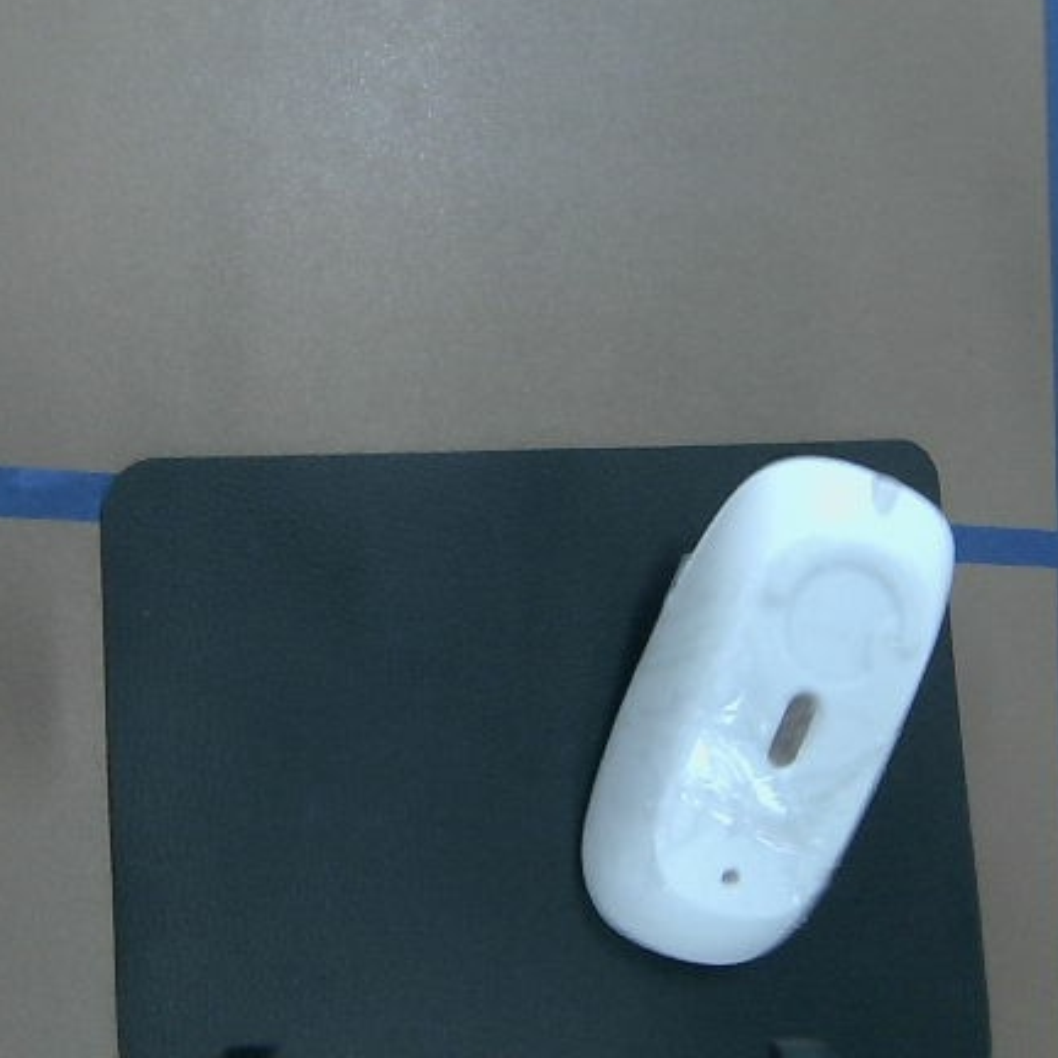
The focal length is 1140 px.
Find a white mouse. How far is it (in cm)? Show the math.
Position in the image: (789, 652)
Opposite edges: (663, 951), (863, 469)
Size in pixels = sqrt((863 - 663)^2 + (951 - 469)^2) = 522 px
Physical size: about 11.3 cm
Distance from the camera = focal length * physical size / size in pixels = 1140 * 11.3 / 522 = 24.7 cm
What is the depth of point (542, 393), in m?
0.27
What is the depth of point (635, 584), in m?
0.27
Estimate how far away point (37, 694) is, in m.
0.22
